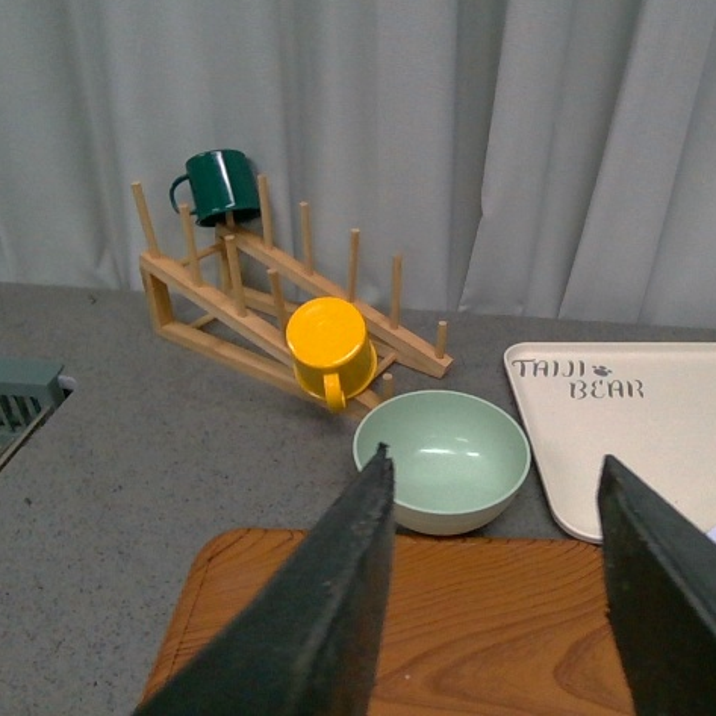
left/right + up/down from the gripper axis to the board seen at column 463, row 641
Right by 0.4 in and down by 10.7 in.
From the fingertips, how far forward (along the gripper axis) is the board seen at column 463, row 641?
6.3 in.
